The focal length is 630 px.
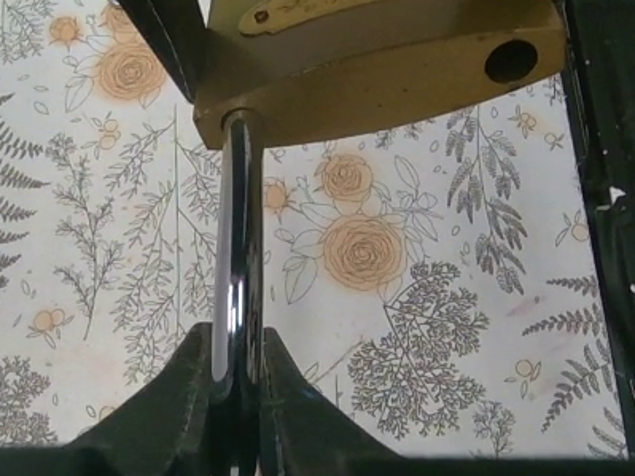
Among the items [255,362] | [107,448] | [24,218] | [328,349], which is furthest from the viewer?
[24,218]

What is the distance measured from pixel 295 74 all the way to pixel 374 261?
0.203 metres

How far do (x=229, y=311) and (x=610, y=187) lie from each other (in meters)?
0.274

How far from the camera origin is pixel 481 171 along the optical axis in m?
0.328

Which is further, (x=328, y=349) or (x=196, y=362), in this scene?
(x=328, y=349)

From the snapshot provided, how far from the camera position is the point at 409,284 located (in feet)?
1.006

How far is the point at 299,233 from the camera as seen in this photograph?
1.041 feet

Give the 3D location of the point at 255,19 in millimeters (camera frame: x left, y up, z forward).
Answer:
(13, 45, 129)

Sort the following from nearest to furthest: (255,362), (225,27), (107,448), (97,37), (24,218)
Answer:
(107,448)
(255,362)
(225,27)
(24,218)
(97,37)

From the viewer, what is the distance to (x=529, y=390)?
0.943 ft

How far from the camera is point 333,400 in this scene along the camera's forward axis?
0.286 m

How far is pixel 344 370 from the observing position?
29.1 centimetres

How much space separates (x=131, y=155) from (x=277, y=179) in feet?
0.271

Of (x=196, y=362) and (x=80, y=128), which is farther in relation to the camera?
(x=80, y=128)

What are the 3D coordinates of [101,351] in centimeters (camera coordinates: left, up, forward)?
(10.6, -5.6, 29.6)

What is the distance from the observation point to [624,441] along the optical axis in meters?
0.279

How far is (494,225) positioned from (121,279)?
0.614 ft

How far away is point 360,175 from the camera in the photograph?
32.8 cm

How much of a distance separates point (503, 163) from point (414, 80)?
0.745 ft

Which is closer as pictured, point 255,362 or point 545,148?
point 255,362

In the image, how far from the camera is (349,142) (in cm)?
33.6

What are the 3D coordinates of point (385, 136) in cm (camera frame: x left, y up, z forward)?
(-3.5, 5.3, 33.6)

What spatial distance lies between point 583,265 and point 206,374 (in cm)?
24.8
